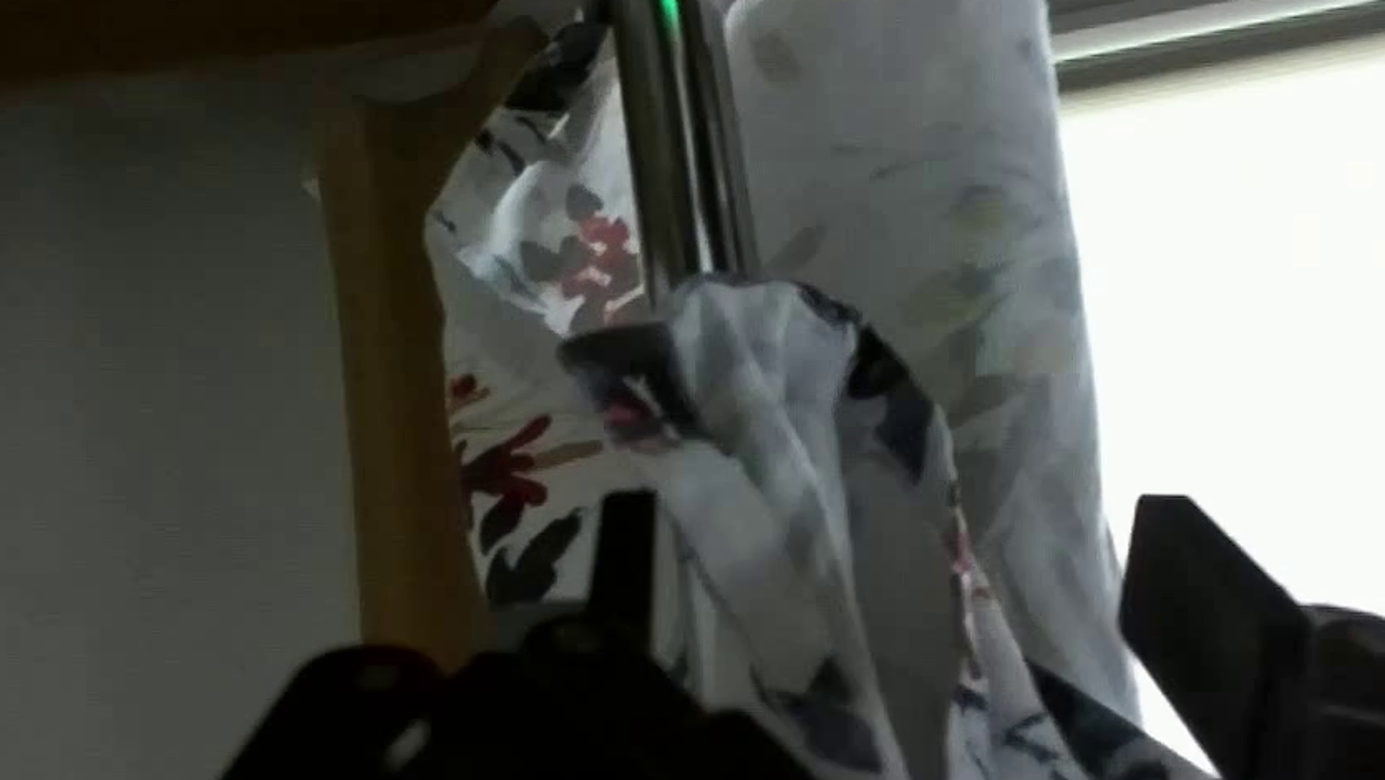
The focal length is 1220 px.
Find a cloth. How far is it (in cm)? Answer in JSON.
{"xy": [926, 614], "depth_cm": 21.2}
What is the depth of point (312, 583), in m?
1.308
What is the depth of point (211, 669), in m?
1.293
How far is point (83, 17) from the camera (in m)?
1.149
